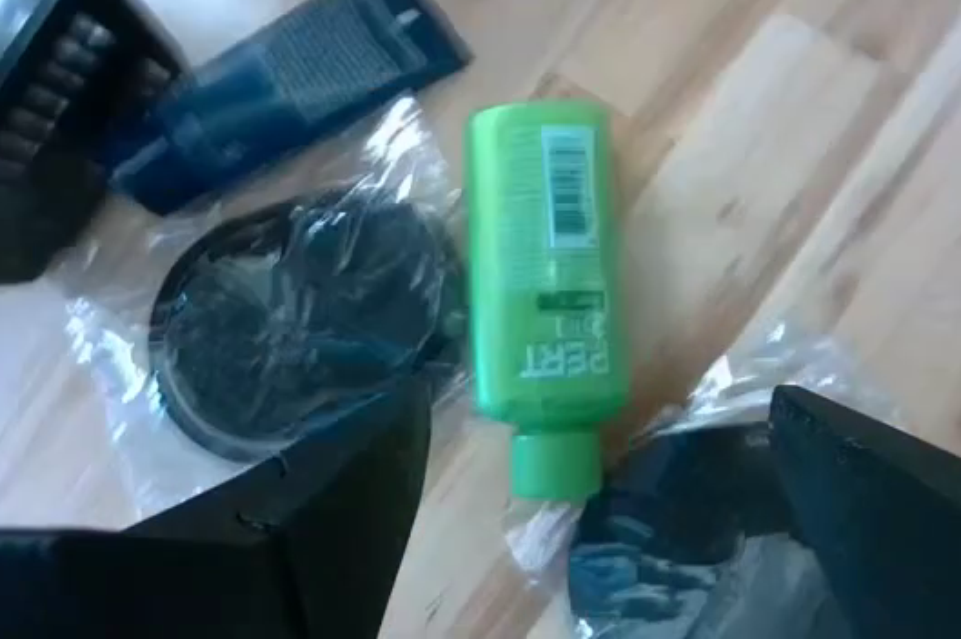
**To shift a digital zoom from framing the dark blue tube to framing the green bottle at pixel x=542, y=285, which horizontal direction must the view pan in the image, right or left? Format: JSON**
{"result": "right"}

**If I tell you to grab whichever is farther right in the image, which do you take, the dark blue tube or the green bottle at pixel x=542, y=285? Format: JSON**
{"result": "the green bottle"}

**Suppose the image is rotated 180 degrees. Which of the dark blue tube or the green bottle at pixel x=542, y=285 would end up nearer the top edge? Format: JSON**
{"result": "the green bottle"}

